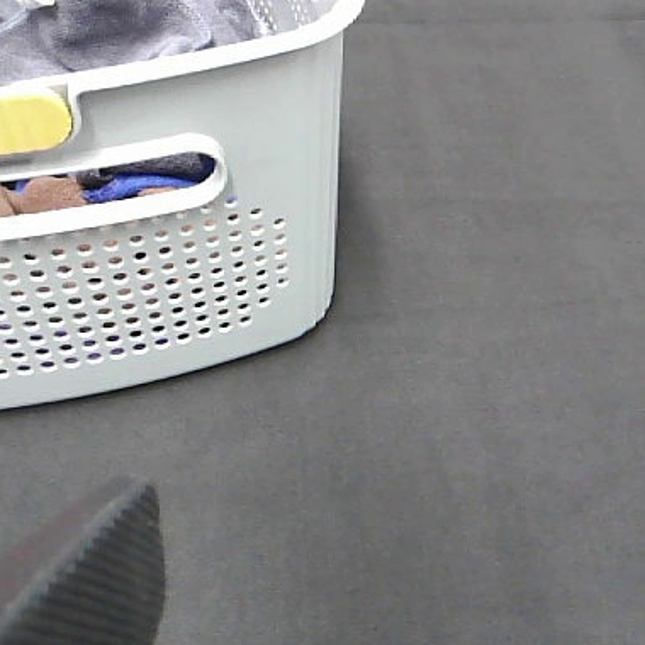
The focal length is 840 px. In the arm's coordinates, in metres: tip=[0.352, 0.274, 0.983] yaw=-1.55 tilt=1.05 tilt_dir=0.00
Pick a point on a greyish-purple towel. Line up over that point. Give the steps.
Greyish-purple towel: pixel (94, 19)
Where the gripper would land: below the image
Gap right in the image: about -0.176 m
Gap up in the image: about 0.371 m
Image right, in the arm's axes = (cos(yaw), sin(yaw)) = (cos(-1.55), sin(-1.55)) = (0.021, -1.000)
Image up, in the arm's axes = (-sin(yaw), cos(yaw)) = (1.000, 0.021)
Move = gap right * image right + gap up * image up = -0.176 * (0.021, -1.000) + 0.371 * (1.000, 0.021) = (0.367, 0.184) m
Target = tip + move = (0.352, 0.274) + (0.367, 0.184) = (0.719, 0.458) m
Distance to move = sqrt(0.367^2 + 0.184^2) = 0.411 m
Already lined up (within 0.02 m)? 0.411 >= 0.02, so no
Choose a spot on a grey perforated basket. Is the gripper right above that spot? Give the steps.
Grey perforated basket: pixel (128, 306)
Where the gripper would land: below the image
Gap right in the image: about -0.126 m
Gap up in the image: about 0.194 m
Image right, in the arm's axes = (cos(yaw), sin(yaw)) = (cos(-1.55), sin(-1.55)) = (0.021, -1.000)
Image up, in the arm's axes = (-sin(yaw), cos(yaw)) = (1.000, 0.021)
Move = gap right * image right + gap up * image up = -0.126 * (0.021, -1.000) + 0.194 * (1.000, 0.021) = (0.191, 0.130) m
Target = tip + move = (0.352, 0.274) + (0.191, 0.130) = (0.543, 0.404) m
Distance to move = sqrt(0.191^2 + 0.130^2) = 0.231 m
Lined up (within 0.02 m)? 0.231 >= 0.02, so no
